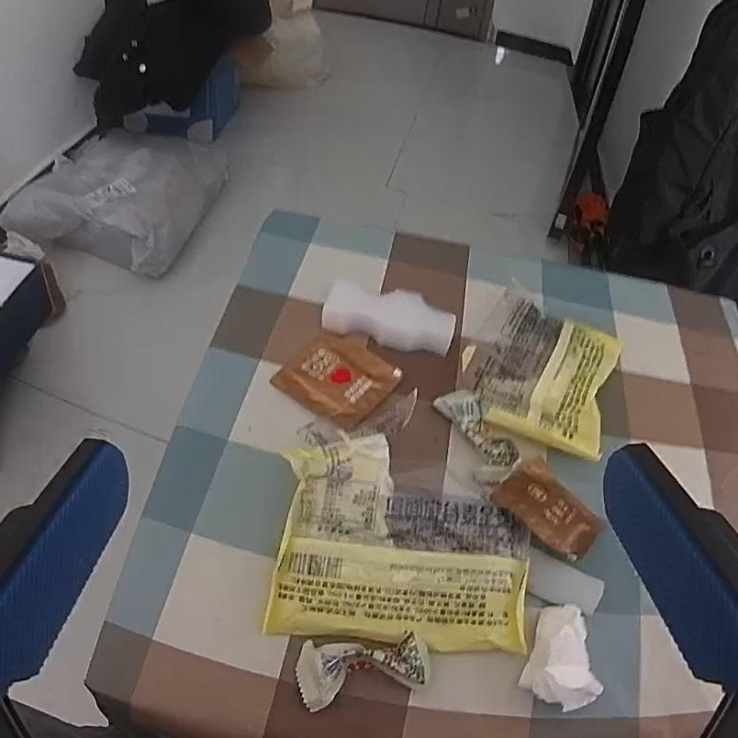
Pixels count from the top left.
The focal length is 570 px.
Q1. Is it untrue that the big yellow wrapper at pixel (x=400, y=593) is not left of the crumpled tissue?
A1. yes

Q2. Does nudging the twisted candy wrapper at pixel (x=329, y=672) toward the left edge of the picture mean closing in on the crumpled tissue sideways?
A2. no

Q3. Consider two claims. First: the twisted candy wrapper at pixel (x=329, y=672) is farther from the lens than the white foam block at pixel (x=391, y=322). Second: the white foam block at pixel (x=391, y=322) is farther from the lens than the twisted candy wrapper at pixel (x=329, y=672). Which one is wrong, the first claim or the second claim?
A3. the first claim

